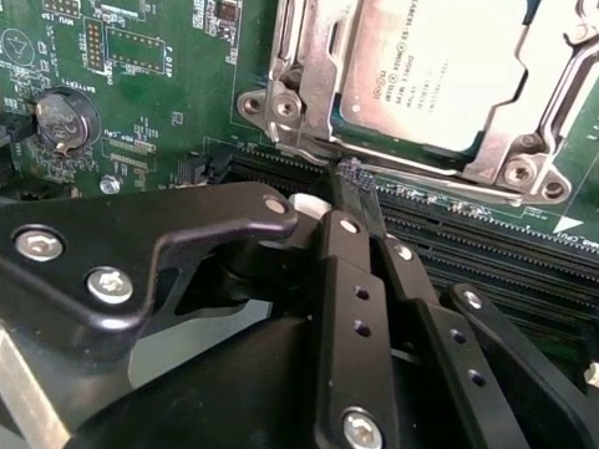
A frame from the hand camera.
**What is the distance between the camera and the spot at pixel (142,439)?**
59mm

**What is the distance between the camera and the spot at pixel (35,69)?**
170mm

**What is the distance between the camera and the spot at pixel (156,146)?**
173mm

